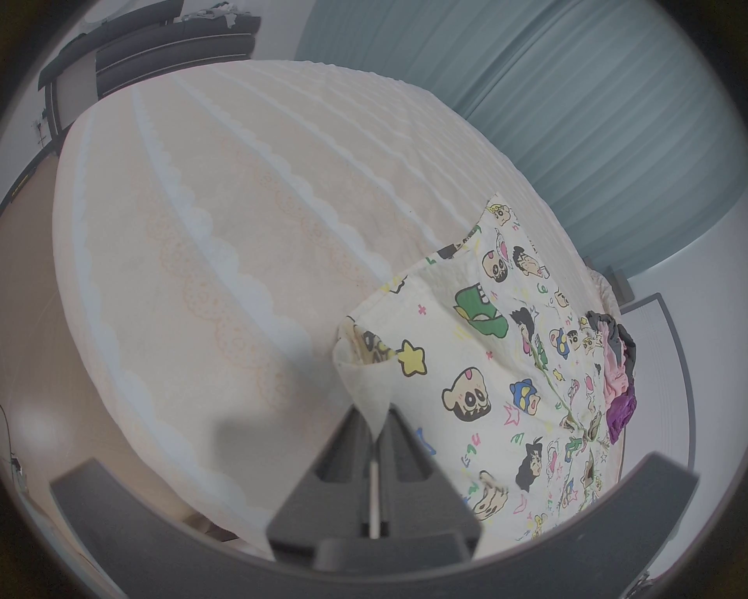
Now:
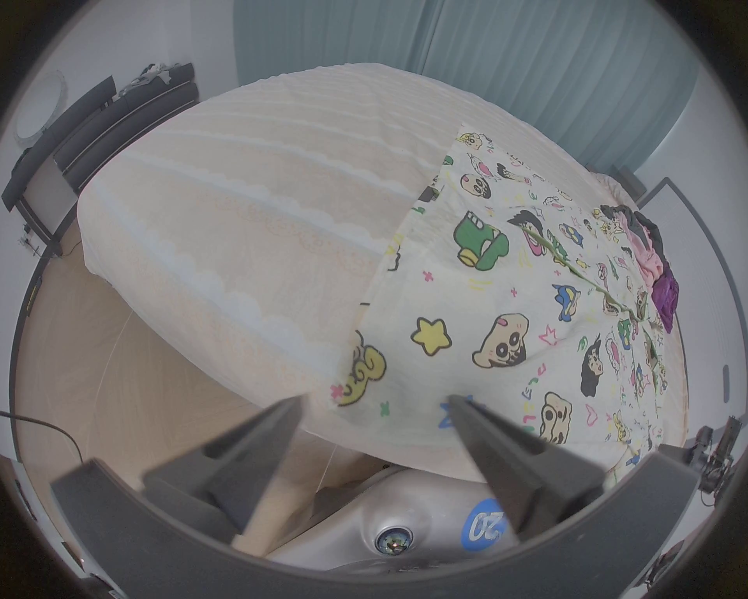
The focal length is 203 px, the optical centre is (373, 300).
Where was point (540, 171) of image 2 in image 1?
[545, 266]
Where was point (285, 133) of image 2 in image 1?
[284, 137]
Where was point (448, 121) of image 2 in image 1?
[475, 182]
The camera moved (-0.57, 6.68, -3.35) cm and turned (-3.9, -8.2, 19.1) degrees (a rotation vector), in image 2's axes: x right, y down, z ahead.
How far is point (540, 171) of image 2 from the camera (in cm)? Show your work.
In image 1: (545, 266)
Lens distortion: too large to triangulate
Depth ≈ 31.8 cm
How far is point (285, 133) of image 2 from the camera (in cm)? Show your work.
In image 1: (284, 137)
Lens distortion: too large to triangulate
Depth ≈ 18.8 cm
